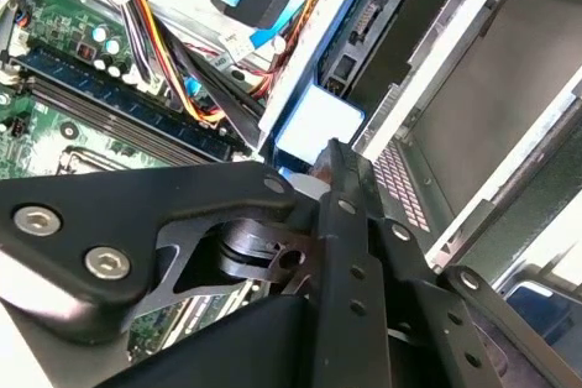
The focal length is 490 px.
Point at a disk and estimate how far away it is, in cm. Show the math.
Location: (314, 121)
Edge pixels: (300, 160), (338, 98)
Size in the image = sqrt((338 - 300)^2 + (160 - 98)^2) = 73 px
True size ≈ 2.7 cm
Depth = focal length * true size / size in the image = 490 * 2.7 / 73 = 18.1 cm
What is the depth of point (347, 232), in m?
0.11
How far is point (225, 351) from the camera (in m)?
0.07
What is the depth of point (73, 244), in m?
0.07
